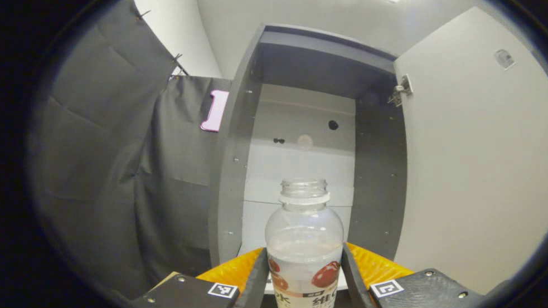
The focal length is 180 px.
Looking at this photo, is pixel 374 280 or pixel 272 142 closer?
pixel 374 280

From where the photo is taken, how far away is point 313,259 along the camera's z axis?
8.9 cm

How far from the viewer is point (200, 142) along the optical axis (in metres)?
0.520

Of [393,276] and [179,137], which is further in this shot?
[179,137]

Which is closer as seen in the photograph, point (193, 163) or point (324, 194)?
point (324, 194)

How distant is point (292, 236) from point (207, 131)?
1.649 feet

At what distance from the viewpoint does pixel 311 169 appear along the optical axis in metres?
0.274

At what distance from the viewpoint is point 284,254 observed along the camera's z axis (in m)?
0.095

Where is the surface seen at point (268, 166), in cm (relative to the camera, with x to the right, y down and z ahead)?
(-0.9, 2.1, 26.7)

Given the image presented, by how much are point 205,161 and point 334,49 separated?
1.521ft

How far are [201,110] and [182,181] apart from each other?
0.260m

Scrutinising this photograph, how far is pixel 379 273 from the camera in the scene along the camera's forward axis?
7.0 cm

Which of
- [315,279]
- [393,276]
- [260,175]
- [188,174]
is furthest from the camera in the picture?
[188,174]

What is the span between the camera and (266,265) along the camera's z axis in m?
0.110

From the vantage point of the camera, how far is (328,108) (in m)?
0.296

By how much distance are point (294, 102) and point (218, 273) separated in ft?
0.934

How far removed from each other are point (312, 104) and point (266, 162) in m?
0.138

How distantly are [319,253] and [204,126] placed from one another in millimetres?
528

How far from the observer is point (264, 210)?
25.5 cm

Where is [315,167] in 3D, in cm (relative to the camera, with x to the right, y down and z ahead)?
(6.6, 2.5, 27.5)

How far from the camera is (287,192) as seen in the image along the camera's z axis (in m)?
0.112

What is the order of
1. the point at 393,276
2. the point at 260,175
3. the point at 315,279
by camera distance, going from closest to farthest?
the point at 393,276 < the point at 315,279 < the point at 260,175

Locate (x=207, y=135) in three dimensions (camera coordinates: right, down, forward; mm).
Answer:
(-208, -64, 527)
